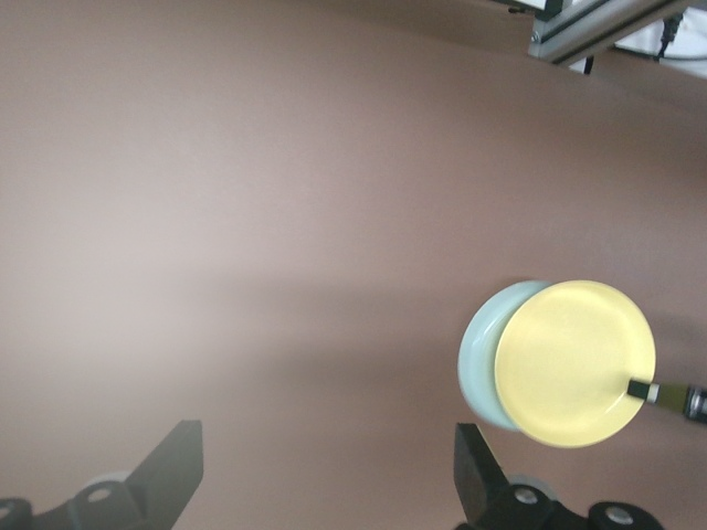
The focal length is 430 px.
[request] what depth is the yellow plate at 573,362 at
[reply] Close to 0.447 metres.
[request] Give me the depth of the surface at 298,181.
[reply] Somewhere near 0.430 metres.
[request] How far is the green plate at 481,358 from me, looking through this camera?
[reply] Roughly 0.452 metres.
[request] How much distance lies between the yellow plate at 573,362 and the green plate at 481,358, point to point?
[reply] I get 0.097 metres.
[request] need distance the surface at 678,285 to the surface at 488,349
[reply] It's about 0.300 metres.
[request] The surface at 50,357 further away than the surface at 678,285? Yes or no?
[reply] no
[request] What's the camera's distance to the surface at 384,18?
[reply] Looks like 0.431 metres.
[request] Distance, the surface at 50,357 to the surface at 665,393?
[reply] About 0.595 metres, straight-line.
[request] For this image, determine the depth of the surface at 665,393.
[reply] Around 0.420 metres.
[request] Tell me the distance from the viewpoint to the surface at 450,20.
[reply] The camera is 0.445 metres from the surface at 450,20.
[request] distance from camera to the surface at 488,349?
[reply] 0.445 metres.
